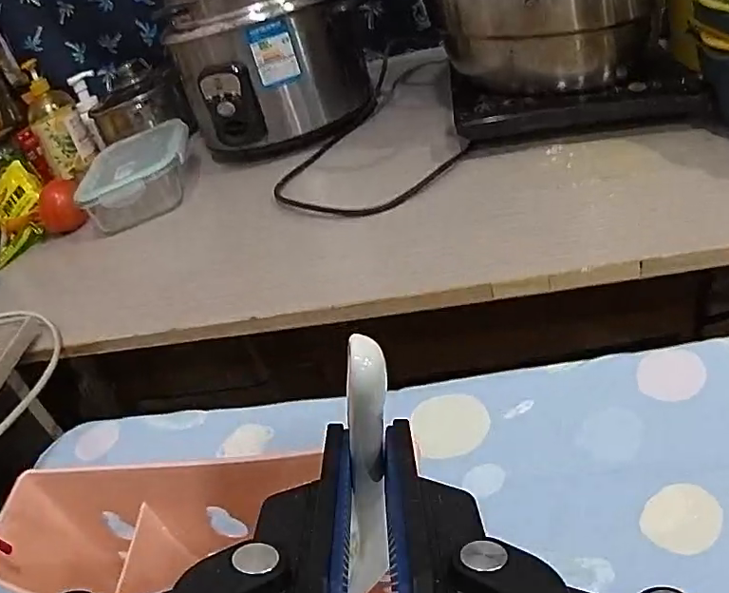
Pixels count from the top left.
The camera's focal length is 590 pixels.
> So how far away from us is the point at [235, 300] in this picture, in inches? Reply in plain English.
The z-distance from the camera to the point at [235, 300] is 19.7 inches.
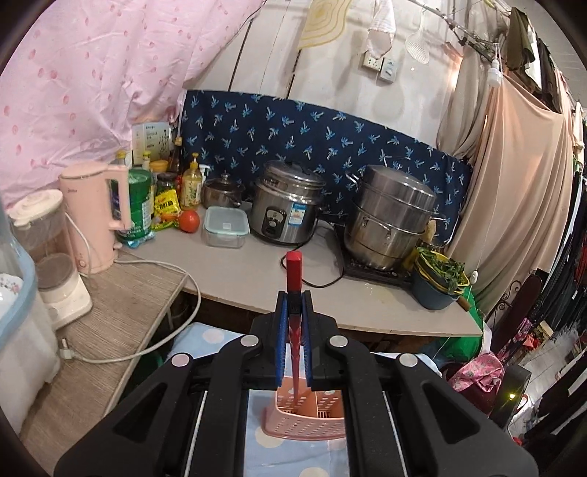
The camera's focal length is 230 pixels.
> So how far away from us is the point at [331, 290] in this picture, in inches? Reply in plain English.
The z-distance from the camera to the point at [331, 290] is 25.7 inches.
